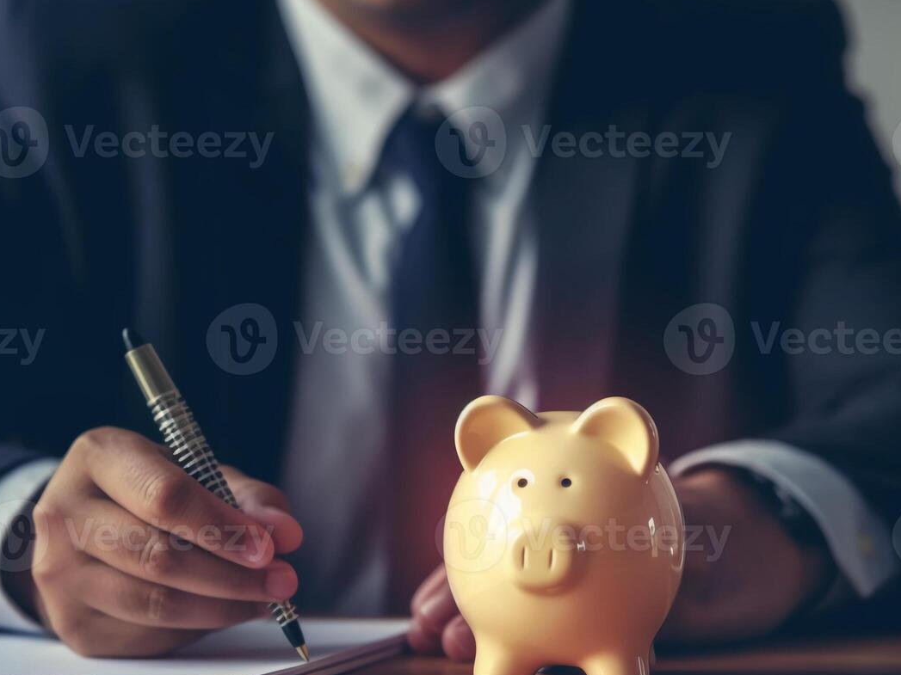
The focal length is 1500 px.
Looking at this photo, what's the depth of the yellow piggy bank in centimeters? About 48.7 centimetres.
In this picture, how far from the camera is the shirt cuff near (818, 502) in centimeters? Maybe 64.8 centimetres.
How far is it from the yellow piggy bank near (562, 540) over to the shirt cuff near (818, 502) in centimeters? Around 19.7 centimetres.
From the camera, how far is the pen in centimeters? Estimated at 55.2 centimetres.
